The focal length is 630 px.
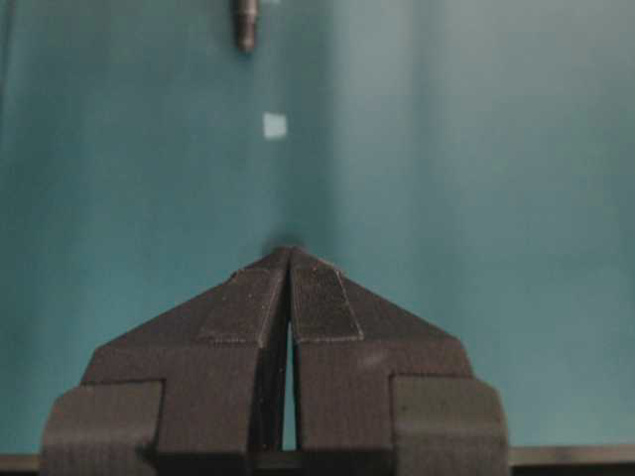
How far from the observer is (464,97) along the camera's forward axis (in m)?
0.341

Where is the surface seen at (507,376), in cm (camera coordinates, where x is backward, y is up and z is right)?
(-31.2, -7.1, 10.0)

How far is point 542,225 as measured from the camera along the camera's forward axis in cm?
32.8

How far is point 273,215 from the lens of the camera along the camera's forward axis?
32.3 centimetres

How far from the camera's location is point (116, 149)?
12.86 inches

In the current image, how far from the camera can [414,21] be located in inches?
13.77

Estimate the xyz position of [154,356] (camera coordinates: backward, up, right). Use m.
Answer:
(-0.090, -0.018, -0.022)

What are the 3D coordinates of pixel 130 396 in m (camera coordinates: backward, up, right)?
(-0.088, -0.023, -0.024)

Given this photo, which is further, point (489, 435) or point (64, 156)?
point (64, 156)

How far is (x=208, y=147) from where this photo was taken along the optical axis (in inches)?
12.94

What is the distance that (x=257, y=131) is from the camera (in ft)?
1.088

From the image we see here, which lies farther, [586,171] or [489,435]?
[586,171]

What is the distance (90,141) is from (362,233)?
0.149 meters

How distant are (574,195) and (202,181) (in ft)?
0.640

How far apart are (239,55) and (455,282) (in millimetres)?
166

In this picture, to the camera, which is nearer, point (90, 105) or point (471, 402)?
point (471, 402)

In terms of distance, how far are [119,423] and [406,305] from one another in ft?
0.173

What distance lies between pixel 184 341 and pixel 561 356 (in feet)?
0.881

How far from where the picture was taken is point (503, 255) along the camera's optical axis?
12.75 inches

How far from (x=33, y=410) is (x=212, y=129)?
0.539 feet

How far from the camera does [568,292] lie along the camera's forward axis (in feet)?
1.057
